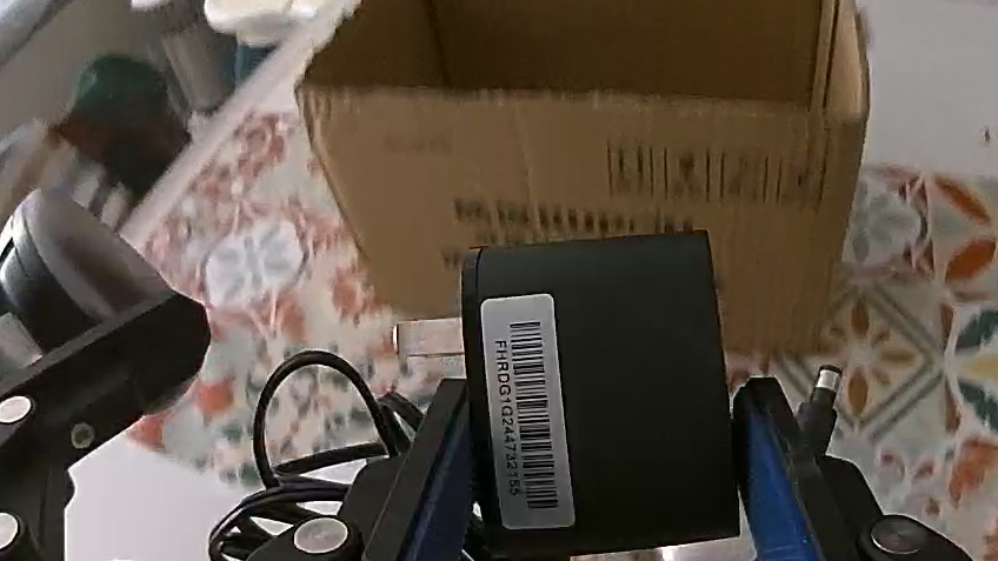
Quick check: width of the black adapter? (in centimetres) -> About 3.9 cm
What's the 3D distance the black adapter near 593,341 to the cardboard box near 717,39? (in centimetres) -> About 29.6 cm
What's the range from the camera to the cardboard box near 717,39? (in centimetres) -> About 37.7 cm
